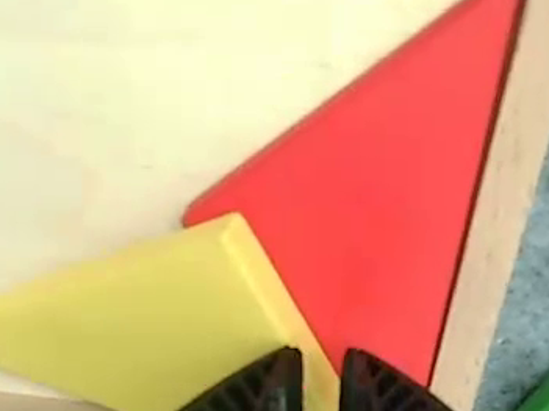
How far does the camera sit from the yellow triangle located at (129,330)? 5.2 inches
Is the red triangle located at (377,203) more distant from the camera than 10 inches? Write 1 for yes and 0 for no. 0
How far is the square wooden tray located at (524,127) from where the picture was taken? 4.4 inches
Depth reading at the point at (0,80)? 4.9 inches
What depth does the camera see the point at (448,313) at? 5.1 inches
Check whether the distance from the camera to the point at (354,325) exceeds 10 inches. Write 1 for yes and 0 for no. 0
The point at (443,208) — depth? 4.7 inches
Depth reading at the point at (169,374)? 5.3 inches
